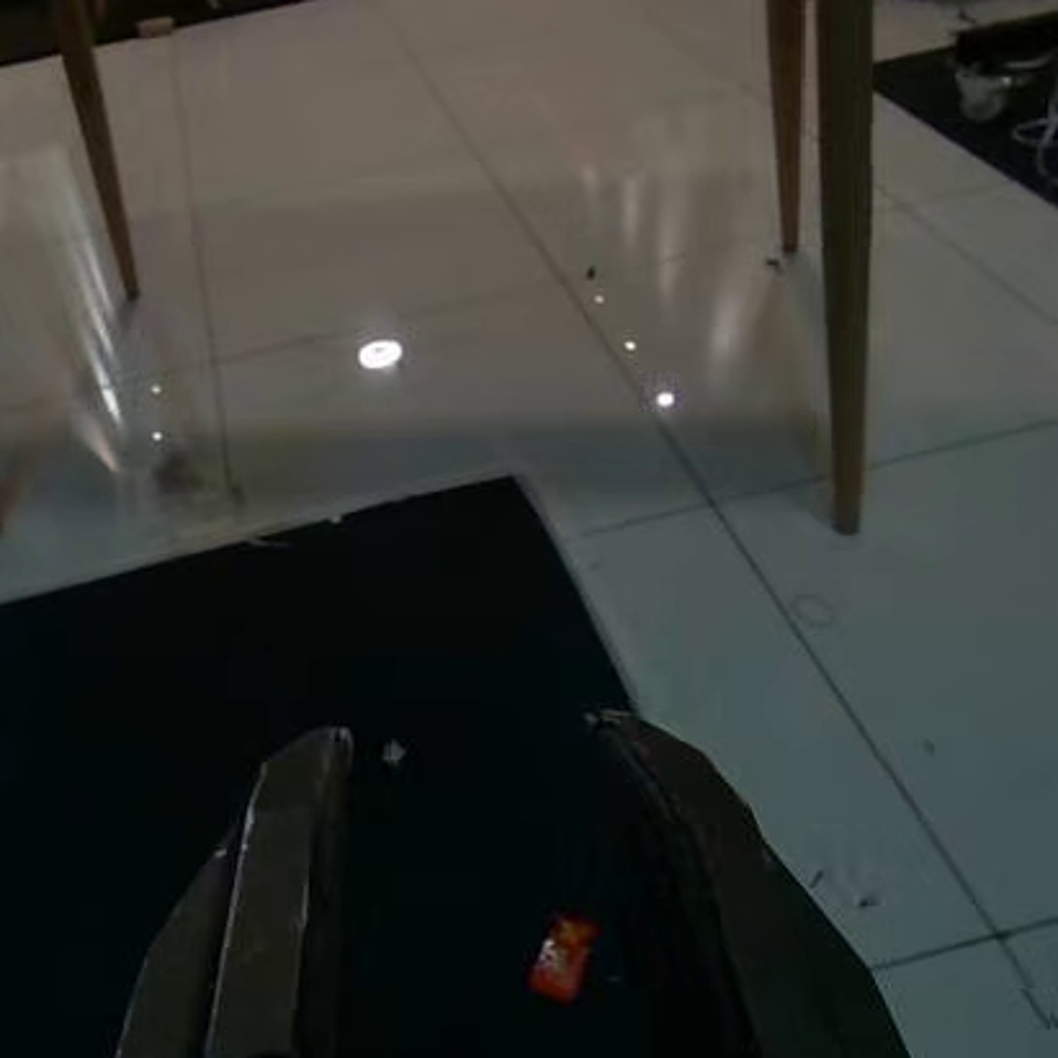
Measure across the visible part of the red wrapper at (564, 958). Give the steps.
True span ≈ 6.9 cm
Endpoints: (551, 999), (579, 916)
Span in pixels = √((579 - 551)² + (999 - 916)²) = 88 px
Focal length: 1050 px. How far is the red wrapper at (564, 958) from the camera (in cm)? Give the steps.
Distance = focal length × true span / span in pixels = 1050 × 6.9 / 88 = 82.3 cm
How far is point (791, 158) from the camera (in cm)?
144.5
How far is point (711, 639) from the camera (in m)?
1.051
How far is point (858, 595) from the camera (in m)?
1.070
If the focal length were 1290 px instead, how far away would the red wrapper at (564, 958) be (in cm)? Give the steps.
Distance = focal length × true span / span in pixels = 1290 × 6.9 / 88 = 101.1 cm
